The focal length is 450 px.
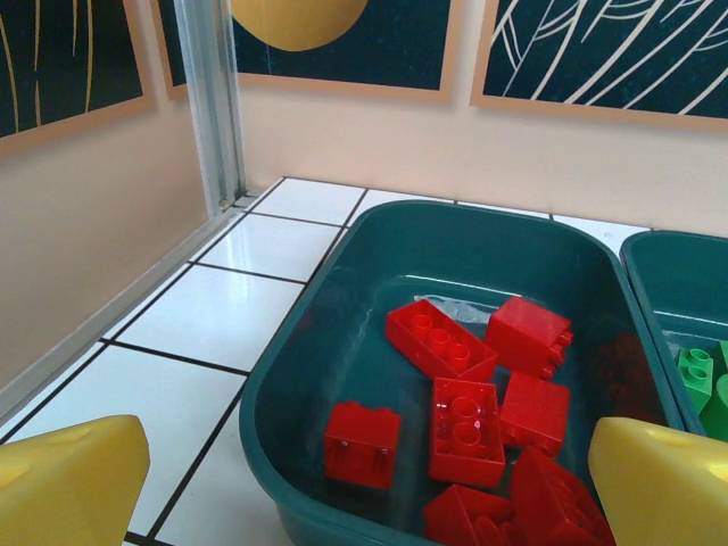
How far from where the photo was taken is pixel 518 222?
31.4cm

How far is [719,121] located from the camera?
0.40m

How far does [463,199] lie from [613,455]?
426 mm

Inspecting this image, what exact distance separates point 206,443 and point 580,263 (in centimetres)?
25.3

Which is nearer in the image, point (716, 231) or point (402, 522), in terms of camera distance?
point (402, 522)

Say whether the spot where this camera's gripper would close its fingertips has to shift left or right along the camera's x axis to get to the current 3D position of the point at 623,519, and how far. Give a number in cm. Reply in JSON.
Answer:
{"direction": "right", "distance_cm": 4.8}

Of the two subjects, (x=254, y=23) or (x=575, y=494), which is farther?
(x=254, y=23)

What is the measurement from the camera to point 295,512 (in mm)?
137

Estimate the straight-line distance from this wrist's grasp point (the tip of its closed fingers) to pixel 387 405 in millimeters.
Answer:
161

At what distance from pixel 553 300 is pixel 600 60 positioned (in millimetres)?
232

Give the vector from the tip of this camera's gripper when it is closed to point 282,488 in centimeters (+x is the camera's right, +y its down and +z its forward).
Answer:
(-2.6, 3.3, 4.7)

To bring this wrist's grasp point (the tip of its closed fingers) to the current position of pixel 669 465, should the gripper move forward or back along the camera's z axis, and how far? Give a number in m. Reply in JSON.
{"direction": "back", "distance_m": 0.022}

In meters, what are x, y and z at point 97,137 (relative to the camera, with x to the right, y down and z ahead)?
(-0.209, -0.110, 0.352)

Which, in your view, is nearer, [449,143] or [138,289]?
[138,289]

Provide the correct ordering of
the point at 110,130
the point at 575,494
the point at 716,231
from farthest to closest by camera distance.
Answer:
1. the point at 716,231
2. the point at 110,130
3. the point at 575,494

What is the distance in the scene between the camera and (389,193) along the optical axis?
49.7cm

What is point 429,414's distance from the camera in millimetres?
246

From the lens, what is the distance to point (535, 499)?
18.0cm

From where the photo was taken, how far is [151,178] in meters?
0.42

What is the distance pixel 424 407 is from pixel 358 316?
79mm

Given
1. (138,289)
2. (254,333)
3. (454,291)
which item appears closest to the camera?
(254,333)

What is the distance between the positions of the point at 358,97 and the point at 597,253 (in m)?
0.29

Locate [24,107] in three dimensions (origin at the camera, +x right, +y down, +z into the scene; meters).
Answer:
(-0.223, -0.111, 0.295)

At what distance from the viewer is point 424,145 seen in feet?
1.54

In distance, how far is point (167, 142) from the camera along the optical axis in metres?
0.43

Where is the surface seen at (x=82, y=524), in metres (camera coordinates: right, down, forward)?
(-0.047, 0.042, 0.075)

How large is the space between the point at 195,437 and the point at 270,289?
0.13 meters
